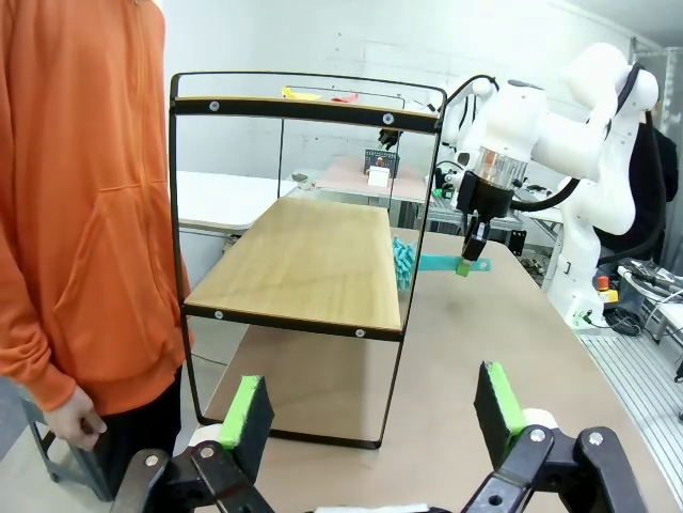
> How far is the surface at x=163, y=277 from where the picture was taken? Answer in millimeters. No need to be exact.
571 millimeters
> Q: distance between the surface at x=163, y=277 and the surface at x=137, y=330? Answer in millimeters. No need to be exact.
114 millimeters
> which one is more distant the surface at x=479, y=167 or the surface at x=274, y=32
the surface at x=274, y=32
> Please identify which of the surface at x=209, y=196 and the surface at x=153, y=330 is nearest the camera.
the surface at x=153, y=330
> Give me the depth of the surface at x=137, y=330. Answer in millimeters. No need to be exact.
486 millimeters
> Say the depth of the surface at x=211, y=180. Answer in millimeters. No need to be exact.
1437 millimeters
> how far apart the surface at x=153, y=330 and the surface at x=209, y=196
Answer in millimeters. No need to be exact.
793 millimeters
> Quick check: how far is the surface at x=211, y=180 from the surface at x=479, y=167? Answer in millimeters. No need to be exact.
1167 millimeters
